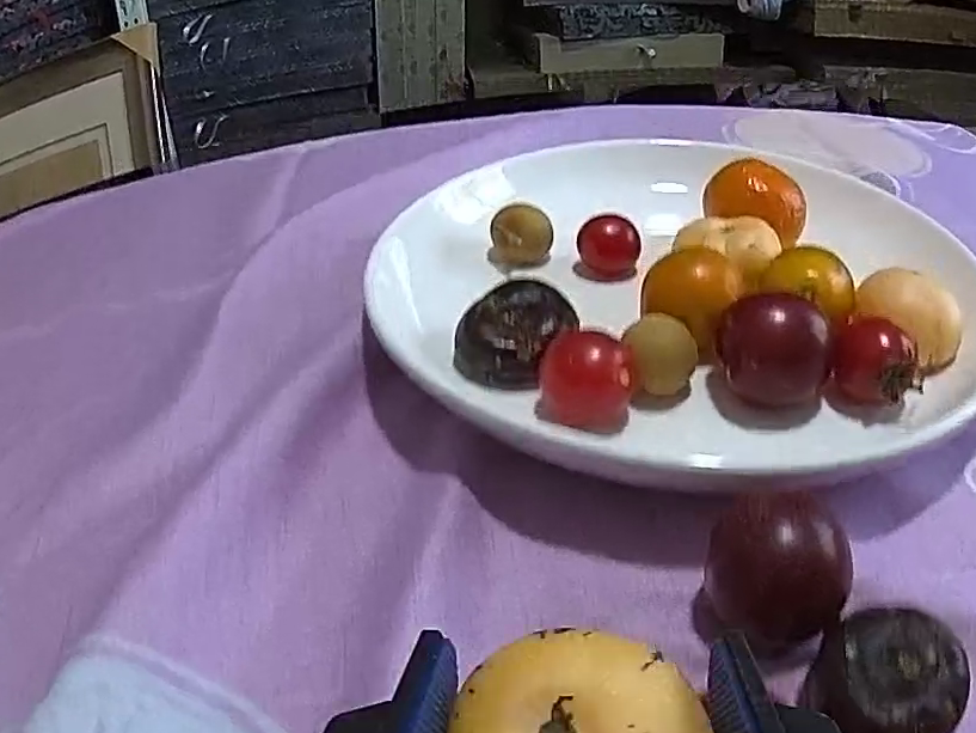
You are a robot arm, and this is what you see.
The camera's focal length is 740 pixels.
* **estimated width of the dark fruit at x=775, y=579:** 3.8 cm
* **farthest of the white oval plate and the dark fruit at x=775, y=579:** the white oval plate
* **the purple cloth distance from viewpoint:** 26.0 cm
